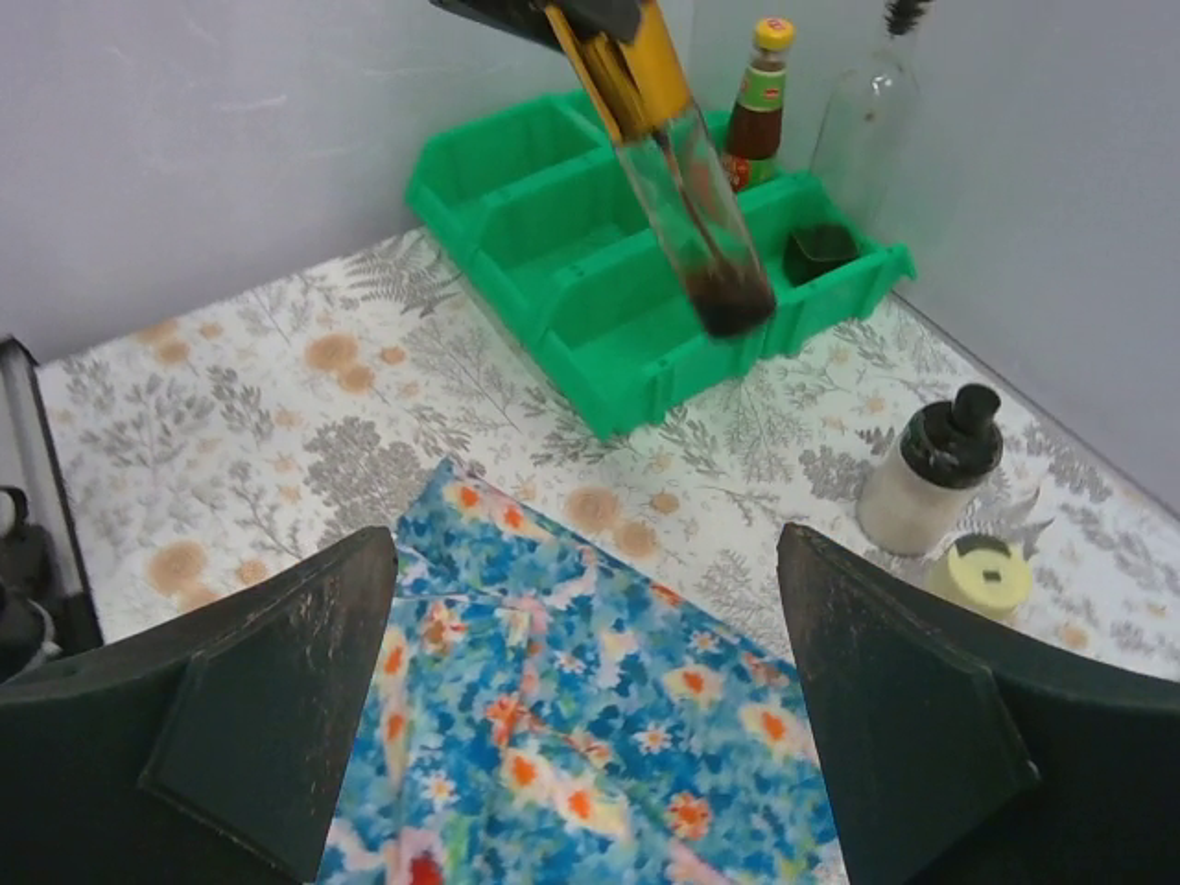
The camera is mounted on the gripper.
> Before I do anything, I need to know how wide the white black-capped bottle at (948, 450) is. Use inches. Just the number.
2.2
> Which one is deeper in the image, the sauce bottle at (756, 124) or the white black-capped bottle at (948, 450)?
sauce bottle
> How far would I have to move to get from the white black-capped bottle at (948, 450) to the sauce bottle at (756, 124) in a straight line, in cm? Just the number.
36.4
